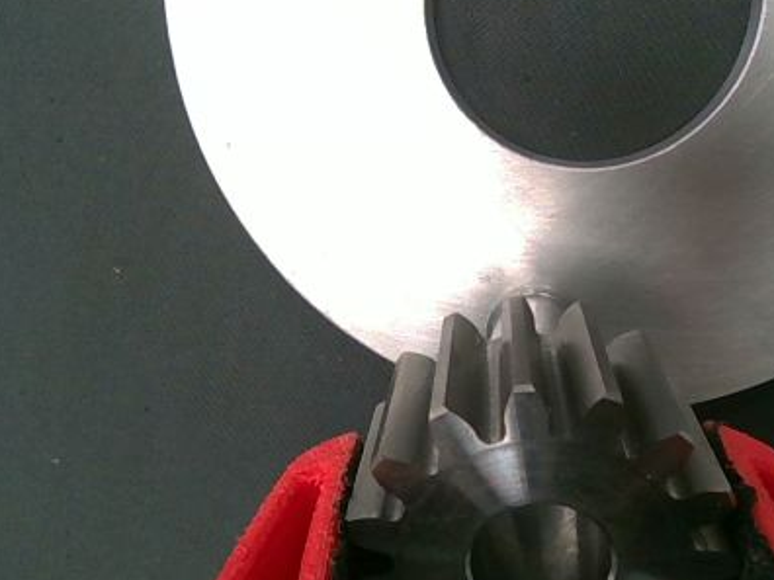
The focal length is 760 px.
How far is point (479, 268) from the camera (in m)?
0.127
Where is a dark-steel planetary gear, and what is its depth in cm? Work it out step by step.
Pixel: (542, 500)
Endpoints: (347, 514), (727, 484)
Size in the image = √((727 - 347)² + (514 - 484)²) = 381 px
Physical size ≈ 3.9 cm
Distance = focal length · physical size / size in the image = 760 · 3.9 / 381 = 7.8 cm
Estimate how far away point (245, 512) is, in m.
0.152
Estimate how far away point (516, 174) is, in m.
0.122
